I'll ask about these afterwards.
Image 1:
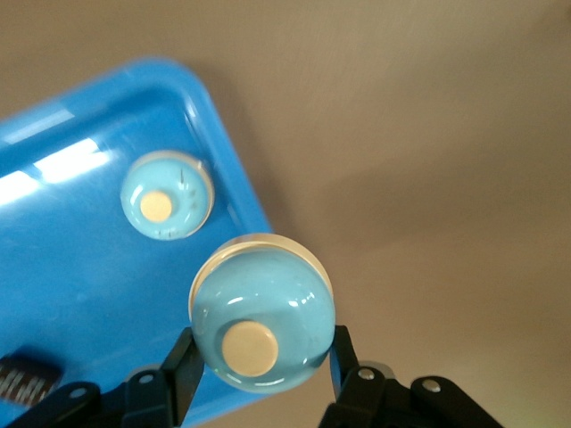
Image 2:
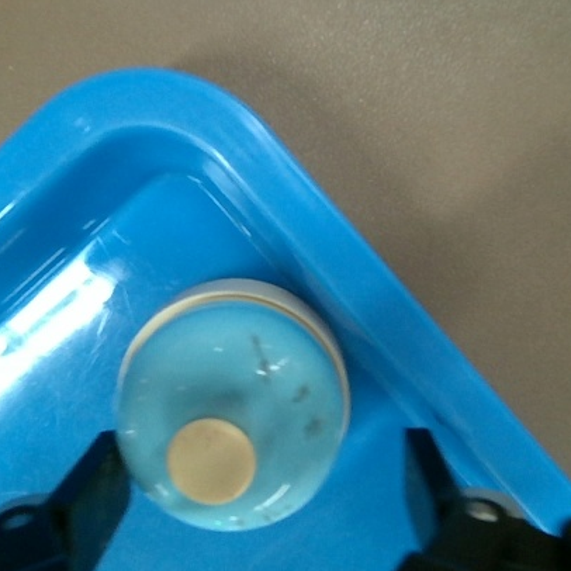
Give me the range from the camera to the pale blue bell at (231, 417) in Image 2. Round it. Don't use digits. Twelve centimetres.
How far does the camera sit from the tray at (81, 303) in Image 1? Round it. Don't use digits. Twenty-eight centimetres.
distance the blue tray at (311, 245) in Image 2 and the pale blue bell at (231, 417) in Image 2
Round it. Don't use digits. Four centimetres.
